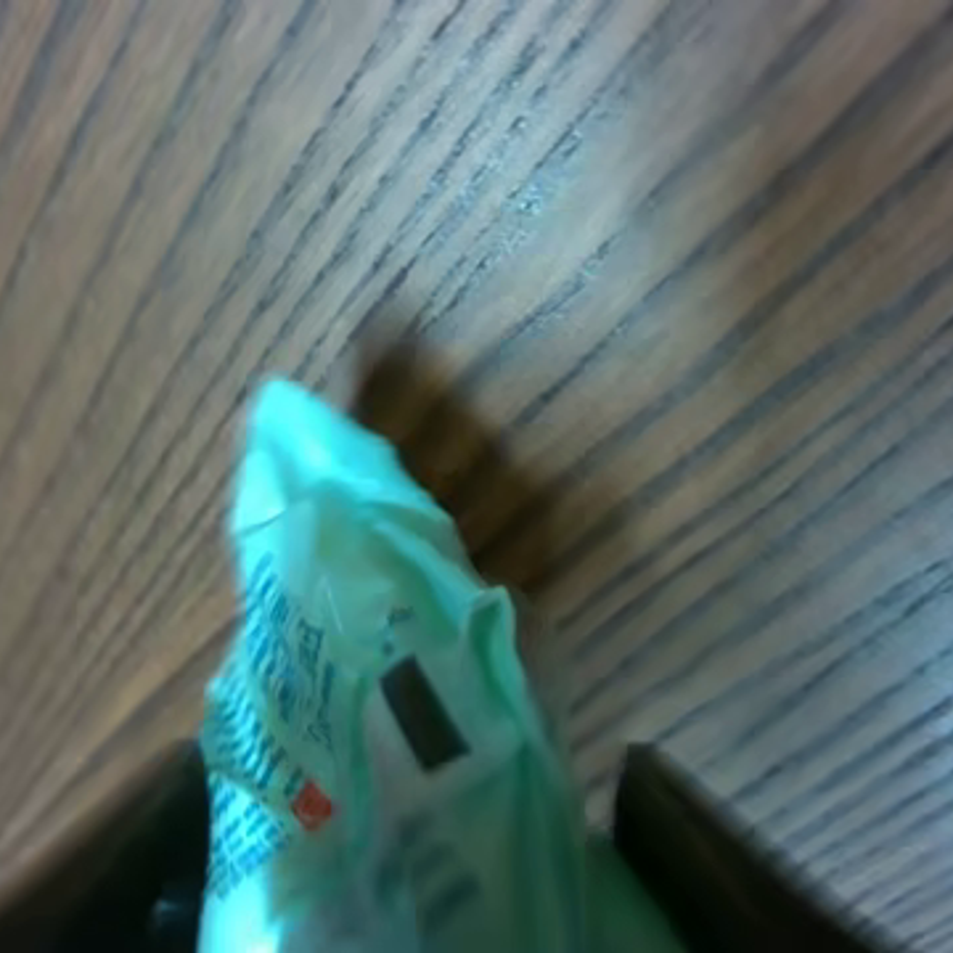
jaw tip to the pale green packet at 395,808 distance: 0.6 inches
